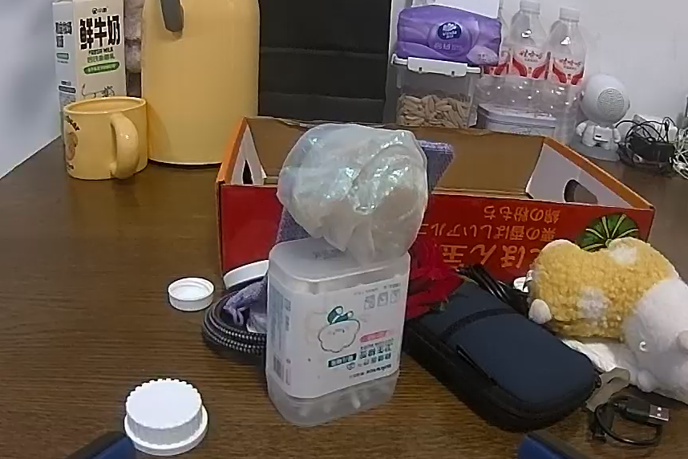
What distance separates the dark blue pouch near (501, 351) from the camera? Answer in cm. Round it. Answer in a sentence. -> The dark blue pouch near (501, 351) has a depth from the camera of 31 centimeters.
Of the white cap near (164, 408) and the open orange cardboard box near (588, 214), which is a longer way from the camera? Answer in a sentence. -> From the camera's viewpoint, the farther of the white cap near (164, 408) and the open orange cardboard box near (588, 214) is the open orange cardboard box.
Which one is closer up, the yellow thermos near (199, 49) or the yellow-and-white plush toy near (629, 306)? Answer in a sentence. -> Of the yellow thermos near (199, 49) and the yellow-and-white plush toy near (629, 306), the lower depth value goes to the yellow-and-white plush toy.
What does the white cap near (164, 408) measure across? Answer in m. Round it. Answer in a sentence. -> The span of the white cap near (164, 408) from edge to edge is 0.04 meters.
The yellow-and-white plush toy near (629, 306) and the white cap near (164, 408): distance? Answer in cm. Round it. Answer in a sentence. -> The Euclidean distance from the yellow-and-white plush toy near (629, 306) to the white cap near (164, 408) measures 27 centimeters.
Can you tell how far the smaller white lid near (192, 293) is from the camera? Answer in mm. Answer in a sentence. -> The range from the camera to the smaller white lid near (192, 293) is 385 millimeters.
